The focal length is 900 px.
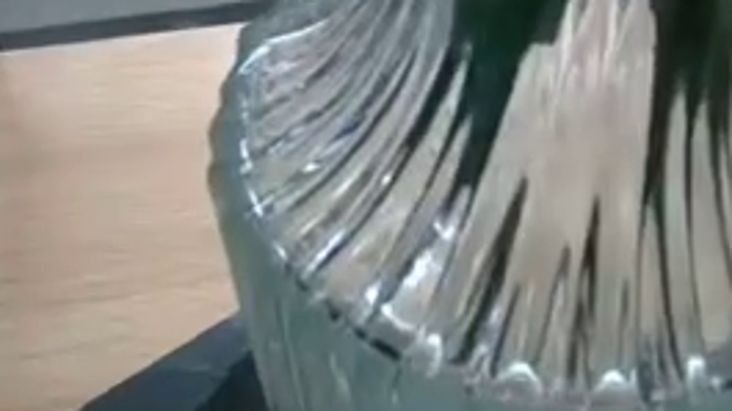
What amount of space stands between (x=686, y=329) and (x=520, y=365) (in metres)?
0.012

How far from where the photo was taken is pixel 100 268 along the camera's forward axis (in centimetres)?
16.4

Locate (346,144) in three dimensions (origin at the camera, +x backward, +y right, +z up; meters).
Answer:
(-0.068, -0.001, 0.005)

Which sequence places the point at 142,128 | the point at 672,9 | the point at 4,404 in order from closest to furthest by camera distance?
the point at 672,9 < the point at 4,404 < the point at 142,128

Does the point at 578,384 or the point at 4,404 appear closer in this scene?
the point at 578,384

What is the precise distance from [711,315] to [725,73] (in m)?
0.017

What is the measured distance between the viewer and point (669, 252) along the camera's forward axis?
0.199 feet

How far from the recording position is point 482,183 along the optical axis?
0.063 metres

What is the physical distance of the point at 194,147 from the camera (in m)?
0.186

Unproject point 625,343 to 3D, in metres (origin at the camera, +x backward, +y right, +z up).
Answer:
(-0.060, 0.018, -0.010)

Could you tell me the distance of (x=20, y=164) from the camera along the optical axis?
0.181 meters

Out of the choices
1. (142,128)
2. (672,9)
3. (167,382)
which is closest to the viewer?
(672,9)

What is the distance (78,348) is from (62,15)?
6.148 ft

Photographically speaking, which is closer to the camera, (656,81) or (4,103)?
(656,81)

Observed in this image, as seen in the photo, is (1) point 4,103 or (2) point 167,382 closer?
(2) point 167,382

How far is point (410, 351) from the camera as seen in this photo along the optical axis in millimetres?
63

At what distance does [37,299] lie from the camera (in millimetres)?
160

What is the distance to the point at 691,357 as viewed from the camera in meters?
0.060

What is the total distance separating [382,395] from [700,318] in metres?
0.023

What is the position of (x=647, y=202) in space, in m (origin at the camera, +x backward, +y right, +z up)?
(-0.061, 0.020, 0.000)

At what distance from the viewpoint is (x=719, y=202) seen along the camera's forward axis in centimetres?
6.1
